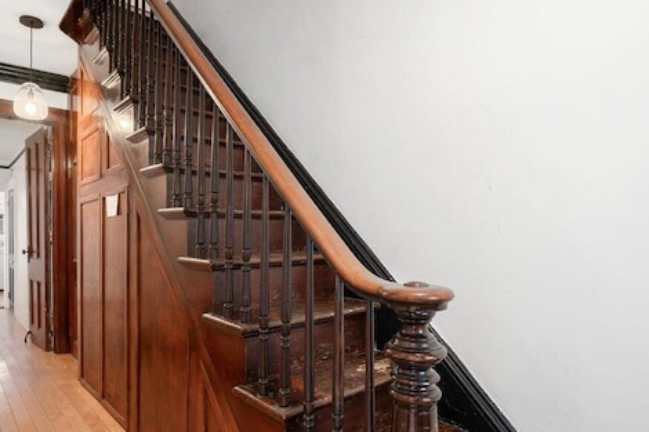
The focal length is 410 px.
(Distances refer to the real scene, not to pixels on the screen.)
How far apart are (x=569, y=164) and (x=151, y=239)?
6.02 feet

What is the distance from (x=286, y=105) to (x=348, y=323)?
1307mm

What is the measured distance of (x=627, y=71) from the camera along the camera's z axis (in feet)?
4.22

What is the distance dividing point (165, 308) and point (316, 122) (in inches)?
48.8

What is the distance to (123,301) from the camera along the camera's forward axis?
2.41m

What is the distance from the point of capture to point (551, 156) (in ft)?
4.65

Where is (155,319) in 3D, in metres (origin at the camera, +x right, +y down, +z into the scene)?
(-0.88, 0.54, 2.08)

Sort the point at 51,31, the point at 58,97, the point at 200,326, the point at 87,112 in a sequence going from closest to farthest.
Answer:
the point at 200,326 < the point at 87,112 < the point at 51,31 < the point at 58,97

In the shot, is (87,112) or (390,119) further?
(87,112)

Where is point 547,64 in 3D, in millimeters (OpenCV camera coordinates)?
(727, -493, 1440)

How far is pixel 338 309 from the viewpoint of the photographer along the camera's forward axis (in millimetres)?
1060

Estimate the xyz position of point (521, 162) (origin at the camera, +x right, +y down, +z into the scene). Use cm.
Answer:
(67, -18, 148)

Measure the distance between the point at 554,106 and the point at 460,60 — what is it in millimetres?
408

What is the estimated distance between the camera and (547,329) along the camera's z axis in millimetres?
1393

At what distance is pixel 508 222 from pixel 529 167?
198 millimetres

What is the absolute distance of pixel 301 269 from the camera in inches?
77.6

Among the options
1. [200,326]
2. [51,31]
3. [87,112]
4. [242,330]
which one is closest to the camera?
[242,330]

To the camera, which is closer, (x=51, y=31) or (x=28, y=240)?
(x=51, y=31)

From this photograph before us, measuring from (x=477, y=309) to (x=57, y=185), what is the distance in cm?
429

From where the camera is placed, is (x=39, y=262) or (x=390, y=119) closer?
(x=390, y=119)

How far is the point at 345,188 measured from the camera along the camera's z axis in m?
2.08

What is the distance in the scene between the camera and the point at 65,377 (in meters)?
3.29

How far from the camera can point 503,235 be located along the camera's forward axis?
1512mm
